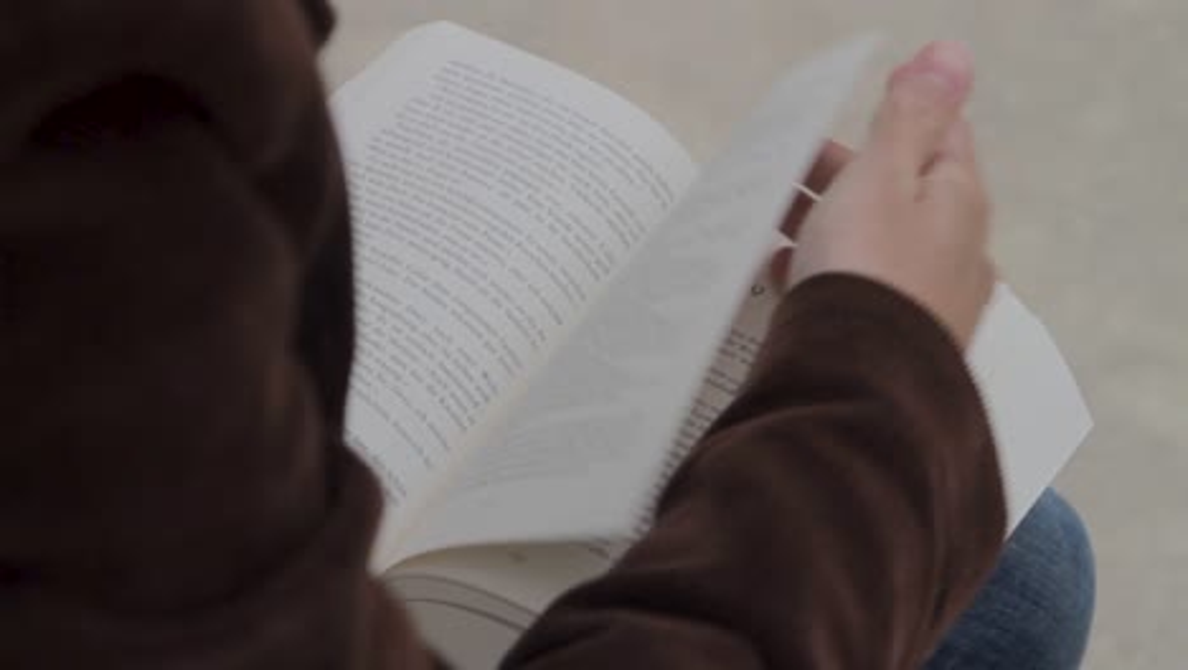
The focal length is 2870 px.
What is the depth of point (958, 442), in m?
0.868
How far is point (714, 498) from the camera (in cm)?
84.6
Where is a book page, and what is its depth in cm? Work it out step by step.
Position in the image: (478, 239)
Opposite edges: (376, 564), (539, 62)
Span in pixels = √((539 − 376)² + (564 − 62)²) = 528 px
Actual span ≈ 19.0 cm
Depth = focal length × actual span ÷ span in pixels = 2870 × 19.0 ÷ 528 = 103.3 cm
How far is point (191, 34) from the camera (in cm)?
62.1
